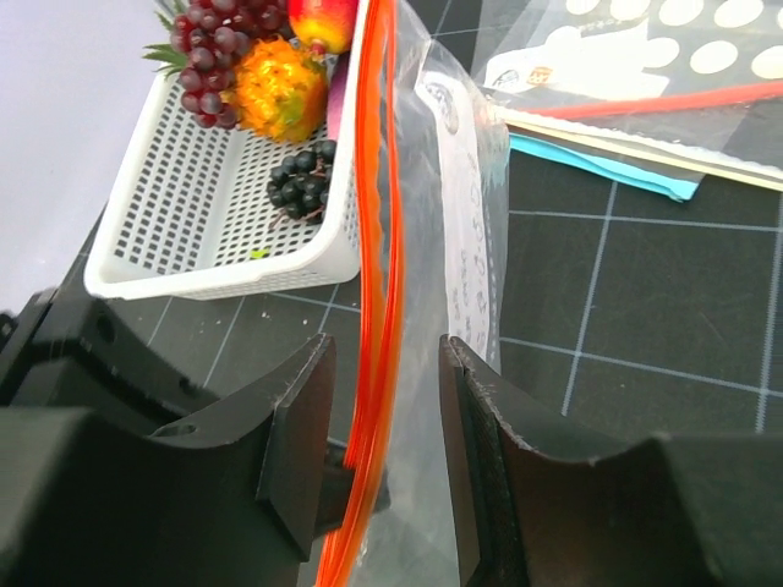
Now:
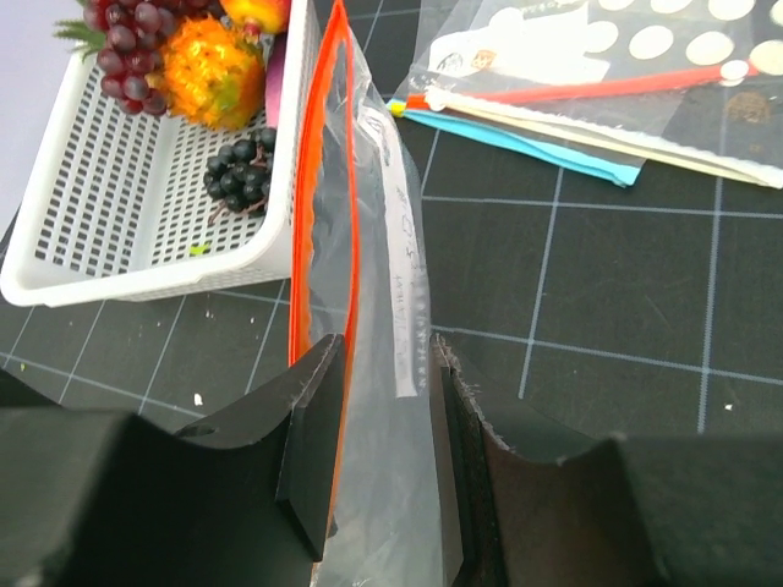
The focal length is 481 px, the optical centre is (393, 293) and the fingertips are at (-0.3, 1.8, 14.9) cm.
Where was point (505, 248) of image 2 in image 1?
[555, 261]
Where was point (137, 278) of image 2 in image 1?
[201, 276]
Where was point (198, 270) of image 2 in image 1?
[257, 270]
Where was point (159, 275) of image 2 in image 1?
[221, 274]
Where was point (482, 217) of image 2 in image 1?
[533, 229]
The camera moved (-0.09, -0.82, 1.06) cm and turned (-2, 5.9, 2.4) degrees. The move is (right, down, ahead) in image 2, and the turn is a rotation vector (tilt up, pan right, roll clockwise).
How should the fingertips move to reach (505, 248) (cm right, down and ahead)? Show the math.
Match in image 1: (555, 261)
Lens distortion: small
With the camera's turn undone = (555, 261) rotated by (2, -5.9, -2.4) degrees = (500, 240)
Shift in y = 240 - 248 = -8 px, too small to triangulate
Depth ≈ 35.8 cm
Right of the camera = (x - centre x) * depth / focal length = (505 - 393) * 35.8 / 481 = 8.3 cm
Down from the camera = (y - centre y) * depth / focal length = (248 - 293) * 35.8 / 481 = -3.3 cm
Offset = (right, down, depth) - fingertips = (8.3, -3.3, 35.8) - (-0.3, 1.8, 14.9) = (8.6, -5.1, 20.9) cm
If I closed now, would that point be between the fingertips? no
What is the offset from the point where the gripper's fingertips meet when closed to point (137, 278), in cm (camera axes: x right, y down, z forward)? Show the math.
Match in image 1: (201, 276)
Lens distortion: small
With the camera's turn undone = (201, 276) rotated by (2, -5.9, -2.4) degrees = (140, 267)
Shift in y = 267 - 278 = -11 px
Pixels from centre = 267 - 293 = -26 px
Depth = (focal length * move down - pixels from centre * move ahead) / shift = (481 * (-0.82) - (-26) * 1.06) / (-11) = (-394.42 - (-27.56)) / (-11) = -366.86 / (-11) = 33.4 cm
Right of the camera ≈ -18.0 cm
Down from the camera ≈ -1.0 cm
Offset = (right, down, depth) - fingertips = (-18.0, -1.0, 33.4) - (-0.3, 1.8, 14.9) = (-17.7, -2.8, 18.5) cm
If I closed now, would that point be between the fingertips? no
